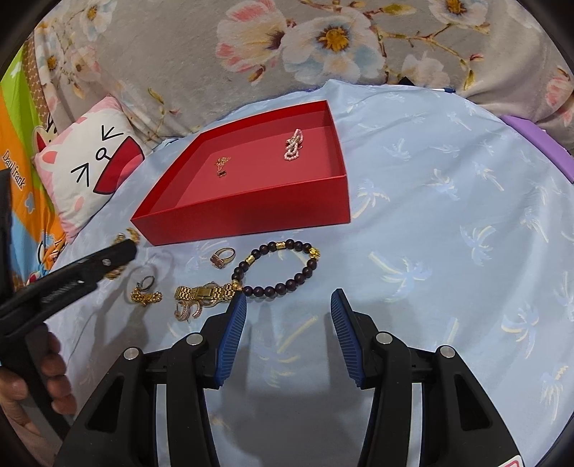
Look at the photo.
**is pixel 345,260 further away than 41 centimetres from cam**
no

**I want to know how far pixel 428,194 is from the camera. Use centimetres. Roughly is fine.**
19 centimetres

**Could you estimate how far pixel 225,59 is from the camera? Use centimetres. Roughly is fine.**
37 centimetres

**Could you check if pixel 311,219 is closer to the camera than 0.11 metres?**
no

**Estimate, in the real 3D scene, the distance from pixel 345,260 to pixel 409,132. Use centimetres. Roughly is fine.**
24 centimetres

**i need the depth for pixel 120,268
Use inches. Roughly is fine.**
6 inches

